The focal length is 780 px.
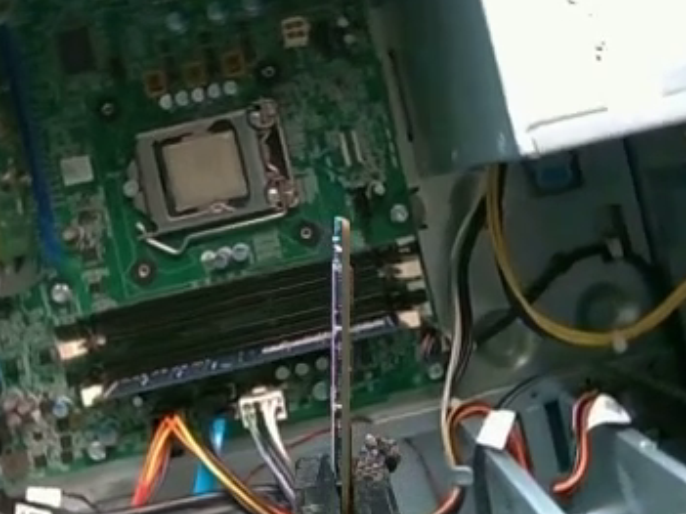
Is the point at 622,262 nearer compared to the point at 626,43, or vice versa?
the point at 626,43

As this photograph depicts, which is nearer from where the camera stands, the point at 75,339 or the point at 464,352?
the point at 75,339

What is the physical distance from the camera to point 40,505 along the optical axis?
0.279 metres

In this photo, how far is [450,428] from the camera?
0.342 metres

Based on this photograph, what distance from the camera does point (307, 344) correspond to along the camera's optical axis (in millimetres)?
331

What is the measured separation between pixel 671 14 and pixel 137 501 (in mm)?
254

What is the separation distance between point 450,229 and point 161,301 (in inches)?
5.39

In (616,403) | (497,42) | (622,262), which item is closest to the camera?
(497,42)

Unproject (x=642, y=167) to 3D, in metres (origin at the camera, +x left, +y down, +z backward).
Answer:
(-0.138, -0.042, -0.364)

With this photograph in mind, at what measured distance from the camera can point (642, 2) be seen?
0.215 metres

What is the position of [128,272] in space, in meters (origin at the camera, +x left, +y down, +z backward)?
(0.097, 0.007, -0.345)

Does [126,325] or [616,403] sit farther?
[126,325]

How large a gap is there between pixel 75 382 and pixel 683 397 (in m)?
0.252

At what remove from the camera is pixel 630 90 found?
0.216m

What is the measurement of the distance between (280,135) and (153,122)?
58 mm

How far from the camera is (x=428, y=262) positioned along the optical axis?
1.199ft

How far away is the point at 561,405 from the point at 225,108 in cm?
20.2

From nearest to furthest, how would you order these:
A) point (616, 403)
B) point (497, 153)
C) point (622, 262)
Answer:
point (497, 153)
point (616, 403)
point (622, 262)

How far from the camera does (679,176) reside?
0.333 m

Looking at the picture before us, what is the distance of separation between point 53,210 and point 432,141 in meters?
0.170

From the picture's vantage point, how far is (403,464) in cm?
37.5

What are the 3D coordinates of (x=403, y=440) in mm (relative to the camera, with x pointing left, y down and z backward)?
(-28, 85, -375)

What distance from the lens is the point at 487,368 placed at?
37.3 centimetres
